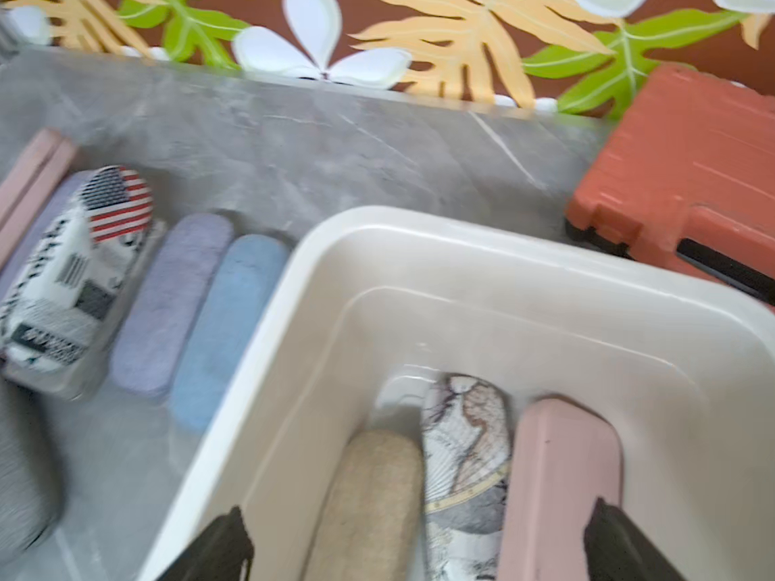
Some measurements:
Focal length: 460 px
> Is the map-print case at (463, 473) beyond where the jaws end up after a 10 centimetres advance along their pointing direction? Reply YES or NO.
YES
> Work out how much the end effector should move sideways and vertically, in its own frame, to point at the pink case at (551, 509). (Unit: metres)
right: 0.087 metres, down: 0.147 metres
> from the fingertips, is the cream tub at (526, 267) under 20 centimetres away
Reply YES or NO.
YES
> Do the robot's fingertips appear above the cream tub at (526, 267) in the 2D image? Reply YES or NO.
NO
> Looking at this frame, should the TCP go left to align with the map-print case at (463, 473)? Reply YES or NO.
NO
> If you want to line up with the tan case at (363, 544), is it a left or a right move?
left
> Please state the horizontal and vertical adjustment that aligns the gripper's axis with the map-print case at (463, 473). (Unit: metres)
right: 0.037 metres, down: 0.149 metres
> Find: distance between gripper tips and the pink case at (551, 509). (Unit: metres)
0.212 metres
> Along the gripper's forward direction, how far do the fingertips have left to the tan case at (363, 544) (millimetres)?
116 millimetres
